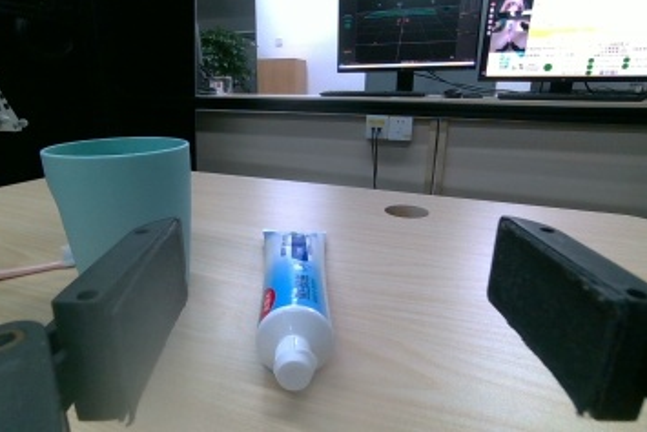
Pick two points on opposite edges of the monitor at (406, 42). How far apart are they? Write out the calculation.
Real size ≈ 58.5 cm
Opposite edges: (338, 42), (478, 42)
Apparent size = 478 - 338 = 140 px
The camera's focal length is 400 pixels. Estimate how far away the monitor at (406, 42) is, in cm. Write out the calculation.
Distance from the camera = focal length · real size / apparent size = 400 · 58.5 / 140 = 167.1 cm
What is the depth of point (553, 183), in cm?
132.4
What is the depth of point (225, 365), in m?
0.202
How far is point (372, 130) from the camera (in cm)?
146.5
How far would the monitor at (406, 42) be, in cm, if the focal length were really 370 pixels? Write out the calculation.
Distance from the camera = focal length · real size / apparent size = 370 · 58.5 / 140 = 154.6 cm
